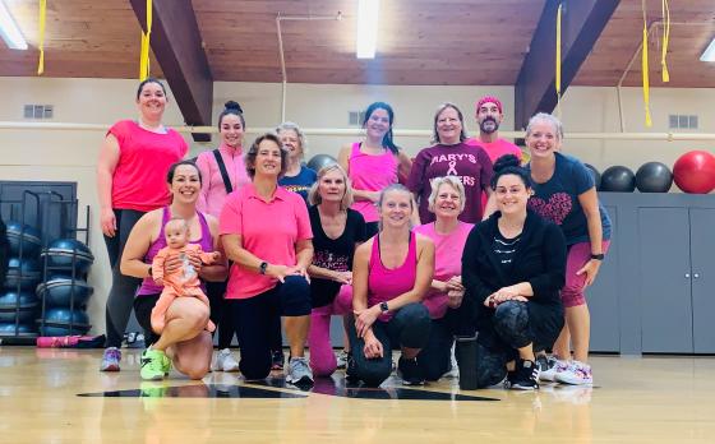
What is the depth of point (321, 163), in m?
7.039
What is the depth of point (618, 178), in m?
7.297
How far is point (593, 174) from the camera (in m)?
7.236
